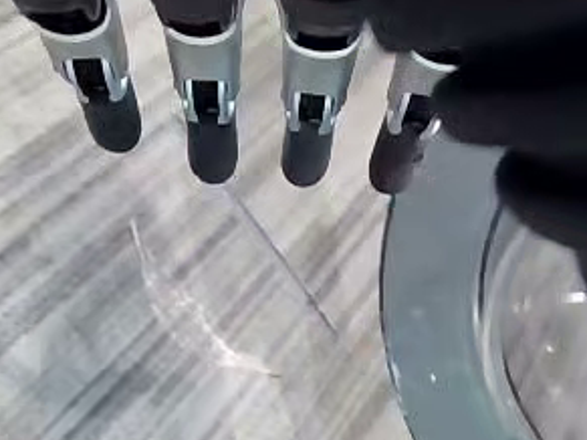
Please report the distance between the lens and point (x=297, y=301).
664 millimeters
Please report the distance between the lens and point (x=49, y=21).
113 millimeters
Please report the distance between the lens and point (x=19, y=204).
540 millimeters
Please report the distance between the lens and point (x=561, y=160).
80 millimeters
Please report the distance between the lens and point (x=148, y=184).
610 millimeters
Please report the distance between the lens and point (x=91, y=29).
120 millimeters
